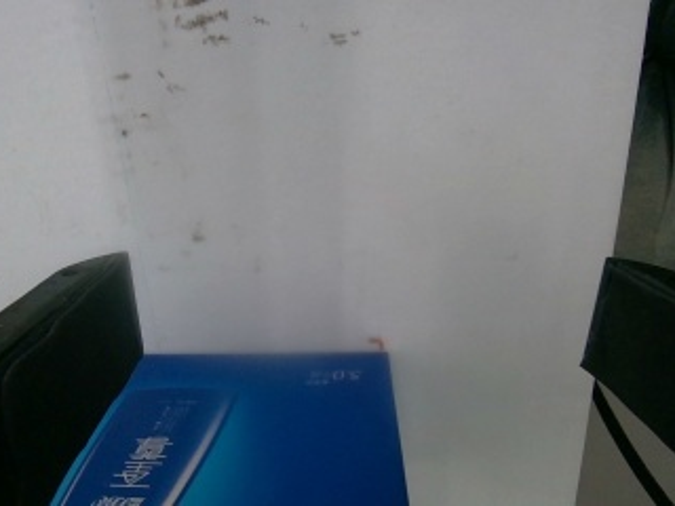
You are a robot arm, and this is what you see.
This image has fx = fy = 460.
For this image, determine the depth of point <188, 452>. Point <188, 452> sits about 0.221 m away.
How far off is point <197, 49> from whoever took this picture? Estimated at 0.254 m.
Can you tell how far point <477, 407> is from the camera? Roughly 0.325 m.
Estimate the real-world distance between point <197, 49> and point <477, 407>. Looks like 0.294 m.
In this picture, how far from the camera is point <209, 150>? About 0.271 m.
